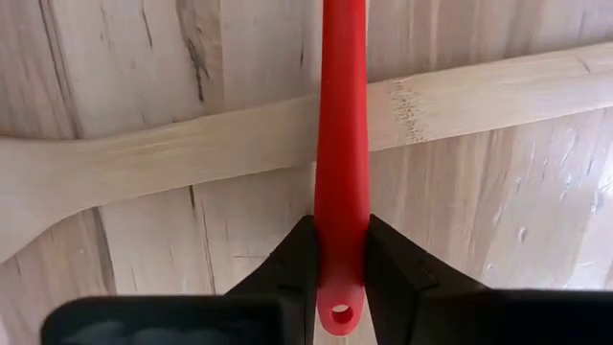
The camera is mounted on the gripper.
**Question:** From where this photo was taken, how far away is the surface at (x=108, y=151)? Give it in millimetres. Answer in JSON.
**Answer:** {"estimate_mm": 91}

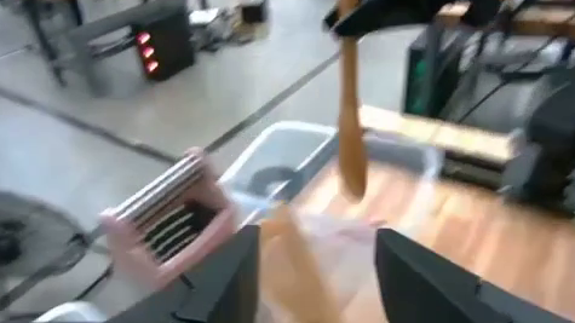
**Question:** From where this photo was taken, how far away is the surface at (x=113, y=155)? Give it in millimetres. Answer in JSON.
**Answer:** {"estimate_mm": 2555}

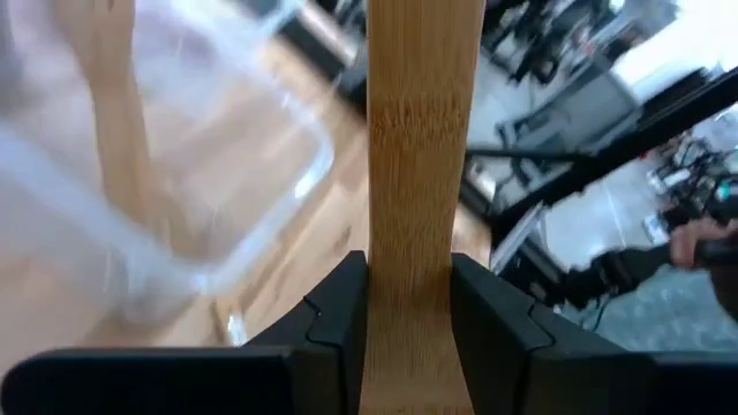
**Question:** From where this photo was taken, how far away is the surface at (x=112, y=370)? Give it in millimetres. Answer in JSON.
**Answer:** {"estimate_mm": 35}

